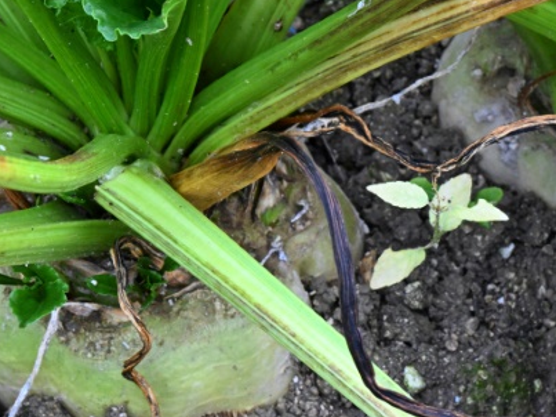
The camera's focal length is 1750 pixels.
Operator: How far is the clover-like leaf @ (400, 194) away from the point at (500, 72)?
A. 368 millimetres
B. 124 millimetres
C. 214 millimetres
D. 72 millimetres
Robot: B. 124 millimetres
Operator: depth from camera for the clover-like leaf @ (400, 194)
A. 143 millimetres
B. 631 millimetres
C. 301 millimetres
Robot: B. 631 millimetres
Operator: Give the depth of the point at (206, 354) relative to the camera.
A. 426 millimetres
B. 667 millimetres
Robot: B. 667 millimetres
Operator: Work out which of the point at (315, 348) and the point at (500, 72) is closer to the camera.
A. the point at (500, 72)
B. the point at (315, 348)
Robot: B. the point at (315, 348)
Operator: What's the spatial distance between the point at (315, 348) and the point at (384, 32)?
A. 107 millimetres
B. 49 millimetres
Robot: A. 107 millimetres
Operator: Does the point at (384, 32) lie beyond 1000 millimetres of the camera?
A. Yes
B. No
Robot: B. No
